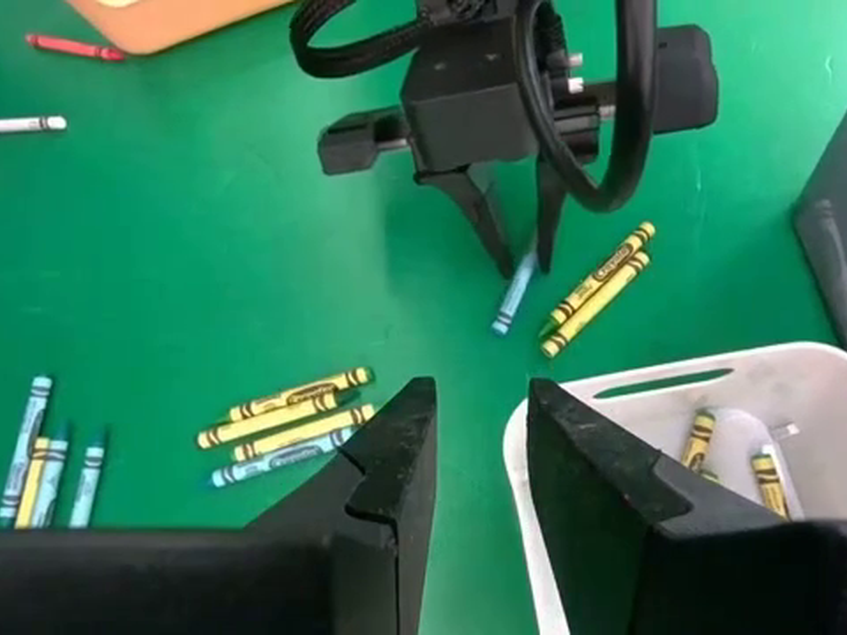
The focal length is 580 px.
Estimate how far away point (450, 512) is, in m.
0.282
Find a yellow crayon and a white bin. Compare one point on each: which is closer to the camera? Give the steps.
Yellow crayon: at (592, 307), depth ≈ 30.2 cm
White bin: at (791, 395), depth ≈ 23.9 cm
Compare the depths: 23.9 < 30.2
Closer to the camera: white bin
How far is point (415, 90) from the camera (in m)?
0.218
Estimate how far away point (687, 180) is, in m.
0.330
